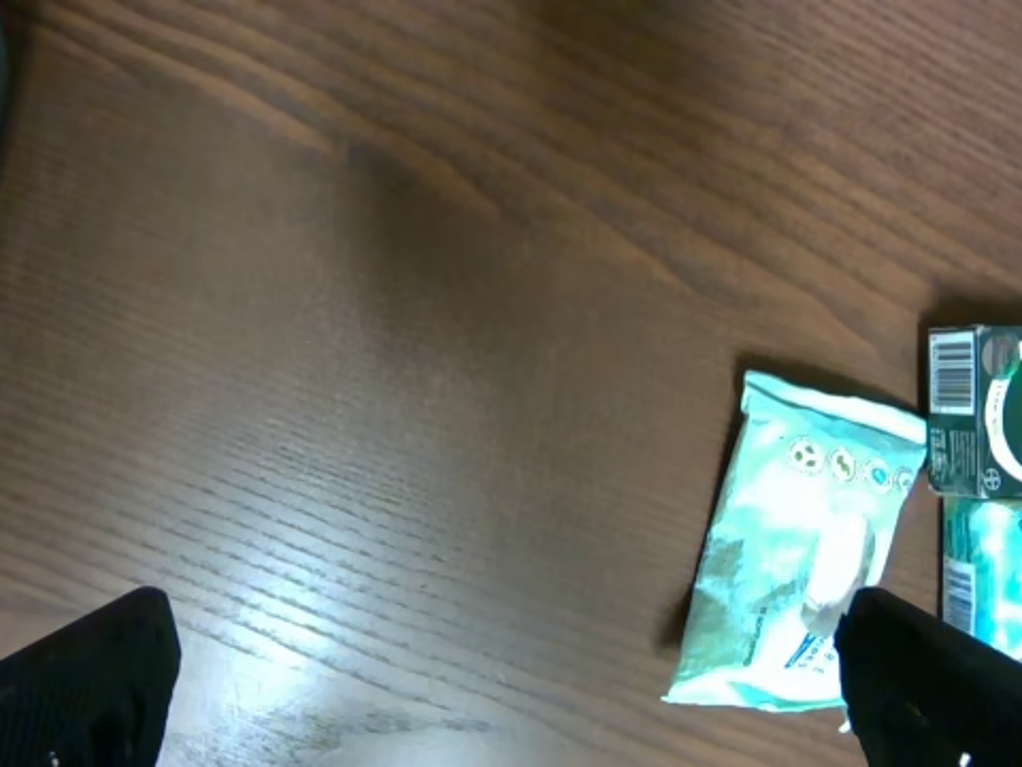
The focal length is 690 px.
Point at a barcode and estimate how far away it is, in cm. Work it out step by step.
Pixel: (952, 344)
Opposite edges: (951, 333), (951, 414)
Span in pixels = 414 − 333 = 81 px
Actual span ≈ 3.1 cm
Distance from the camera = focal length × actual span / span in pixels = 690 × 3.1 / 81 = 26.4 cm
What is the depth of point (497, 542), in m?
0.26
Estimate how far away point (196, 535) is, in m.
0.25
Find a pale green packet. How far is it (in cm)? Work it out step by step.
Pixel: (829, 454)
Opposite edges: (762, 707), (840, 397)
Span in pixels = √((840 − 762)² + (707 − 397)²) = 320 px
Actual span ≈ 11.6 cm
Distance from the camera = focal length × actual span / span in pixels = 690 × 11.6 / 320 = 25.0 cm
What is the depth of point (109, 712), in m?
0.08
